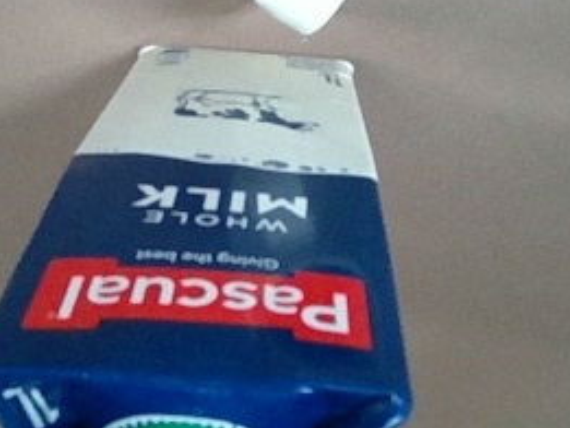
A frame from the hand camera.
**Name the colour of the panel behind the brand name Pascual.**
Red

**what is distance of the milk at pixel 210,295 to the camera
No need to be exact.**
137mm

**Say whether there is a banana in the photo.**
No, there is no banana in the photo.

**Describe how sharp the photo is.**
Slightly soft and grainy

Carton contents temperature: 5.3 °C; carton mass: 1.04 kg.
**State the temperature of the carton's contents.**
5.3 °C

